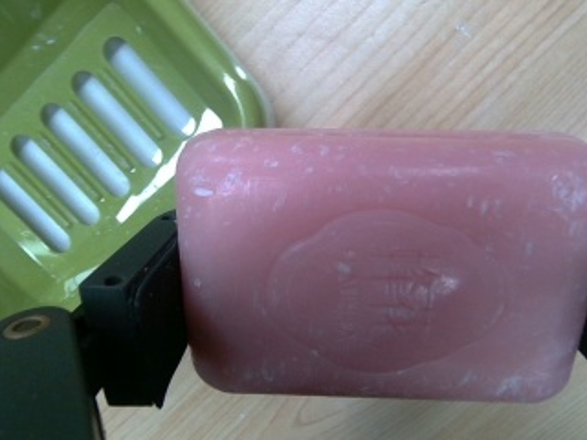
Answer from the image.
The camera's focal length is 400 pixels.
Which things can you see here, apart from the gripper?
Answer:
Pink soap bar, green soap dish, wood-grain surface
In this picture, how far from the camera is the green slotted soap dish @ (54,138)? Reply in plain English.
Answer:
I'd say 155 mm.
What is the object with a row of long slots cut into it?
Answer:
A green soap dish
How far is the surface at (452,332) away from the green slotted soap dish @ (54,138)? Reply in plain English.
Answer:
The distance is about 153 mm.
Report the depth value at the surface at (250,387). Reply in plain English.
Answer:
Looks like 78 mm.
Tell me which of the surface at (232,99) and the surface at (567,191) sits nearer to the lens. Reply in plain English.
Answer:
The nearer one is the surface at (567,191).
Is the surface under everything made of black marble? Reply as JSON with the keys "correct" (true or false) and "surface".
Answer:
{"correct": false, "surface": "light wood-grain"}
